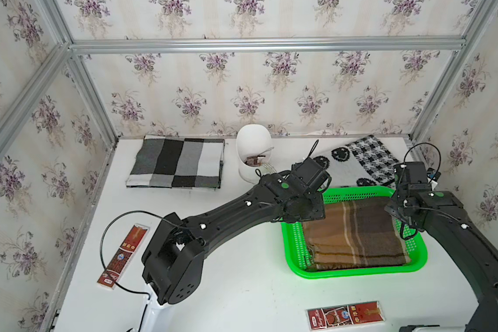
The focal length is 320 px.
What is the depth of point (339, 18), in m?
0.942
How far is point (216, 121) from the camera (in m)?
1.226
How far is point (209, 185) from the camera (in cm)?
105.7
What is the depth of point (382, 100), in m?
1.167
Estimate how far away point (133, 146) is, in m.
1.214
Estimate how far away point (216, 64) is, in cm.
105.1
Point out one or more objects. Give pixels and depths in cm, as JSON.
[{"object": "black white checkered scarf", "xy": [161, 162], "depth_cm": 112.2}, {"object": "red flat packet front", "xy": [366, 312], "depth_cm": 80.9}]
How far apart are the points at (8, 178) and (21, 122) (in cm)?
13.8
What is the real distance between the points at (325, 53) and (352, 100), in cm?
21.9
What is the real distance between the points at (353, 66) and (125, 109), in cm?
81.8
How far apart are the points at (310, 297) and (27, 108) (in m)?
0.848
